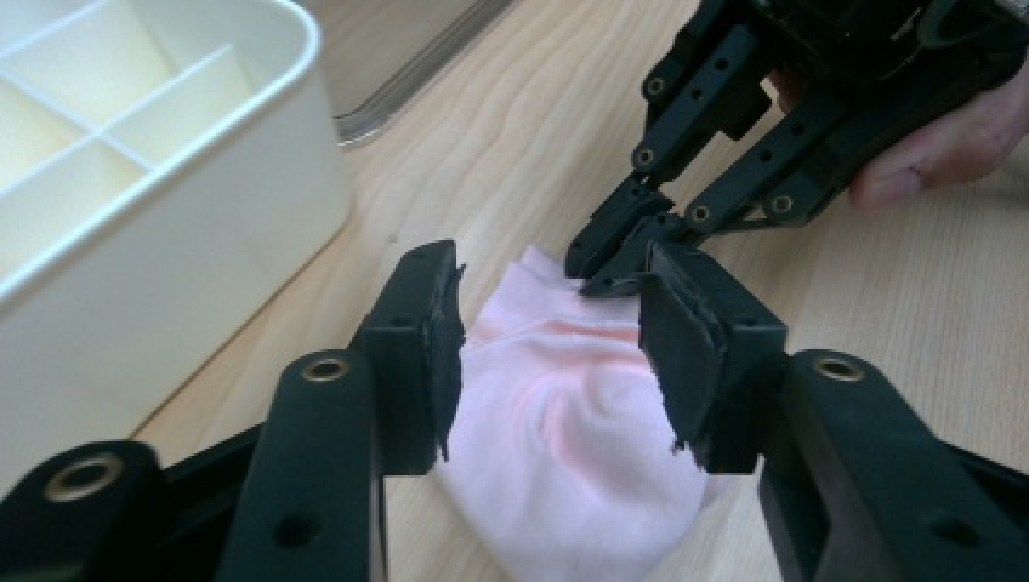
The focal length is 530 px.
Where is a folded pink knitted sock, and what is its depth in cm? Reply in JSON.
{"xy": [571, 437], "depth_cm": 16.1}
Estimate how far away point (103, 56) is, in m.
0.217
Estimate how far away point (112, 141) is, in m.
0.175
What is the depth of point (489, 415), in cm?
17.2
